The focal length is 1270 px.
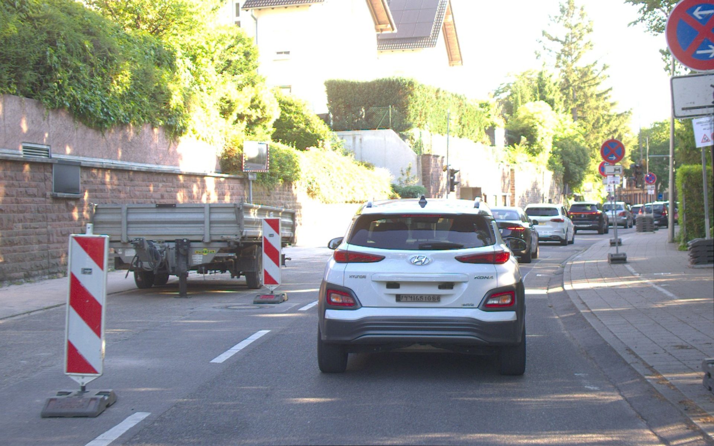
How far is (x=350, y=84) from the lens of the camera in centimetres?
6312

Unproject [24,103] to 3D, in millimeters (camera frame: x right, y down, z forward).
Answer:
(-6509, -2246, 25117)

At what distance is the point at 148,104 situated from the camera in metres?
31.9

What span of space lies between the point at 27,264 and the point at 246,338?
10538 millimetres

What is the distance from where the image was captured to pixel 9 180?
74.8 feet

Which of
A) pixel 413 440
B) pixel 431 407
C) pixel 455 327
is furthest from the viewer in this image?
pixel 455 327

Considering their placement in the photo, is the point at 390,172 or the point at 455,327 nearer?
the point at 455,327

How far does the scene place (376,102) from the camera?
62.9 metres

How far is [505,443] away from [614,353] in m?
4.88

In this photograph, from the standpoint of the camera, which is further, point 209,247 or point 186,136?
point 186,136

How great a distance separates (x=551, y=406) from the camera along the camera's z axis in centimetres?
977

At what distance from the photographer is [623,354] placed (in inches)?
497

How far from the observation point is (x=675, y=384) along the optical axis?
10.2m

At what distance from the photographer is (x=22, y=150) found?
24.8 meters

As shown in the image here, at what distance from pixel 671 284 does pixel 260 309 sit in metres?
7.98

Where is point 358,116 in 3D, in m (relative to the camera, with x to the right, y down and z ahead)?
(0.19, -5.07, 63.58)

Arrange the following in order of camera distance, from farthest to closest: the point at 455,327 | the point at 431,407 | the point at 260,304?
the point at 260,304, the point at 455,327, the point at 431,407

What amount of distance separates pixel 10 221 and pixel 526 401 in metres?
15.0

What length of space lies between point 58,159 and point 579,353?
47.9 feet

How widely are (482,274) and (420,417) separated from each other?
1.69 meters

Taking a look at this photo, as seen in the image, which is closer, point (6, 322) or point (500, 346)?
point (500, 346)

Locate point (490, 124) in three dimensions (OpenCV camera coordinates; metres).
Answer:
(7.98, -5.49, 75.04)

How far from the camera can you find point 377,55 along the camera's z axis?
71.5 meters
